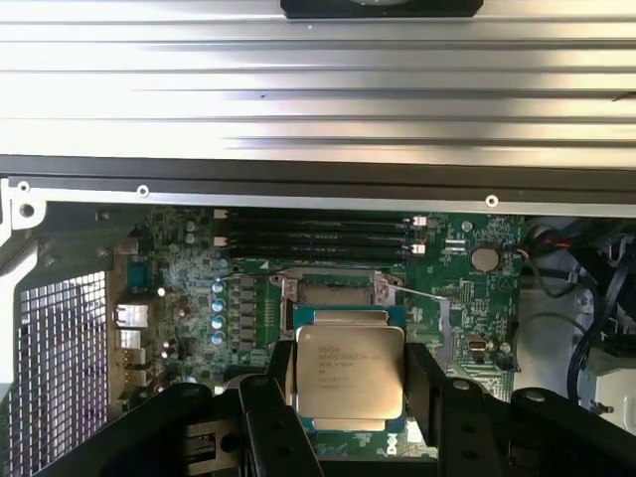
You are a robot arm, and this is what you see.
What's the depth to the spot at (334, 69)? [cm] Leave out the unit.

30.4

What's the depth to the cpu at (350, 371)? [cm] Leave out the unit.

13.9

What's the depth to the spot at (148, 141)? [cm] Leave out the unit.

32.3

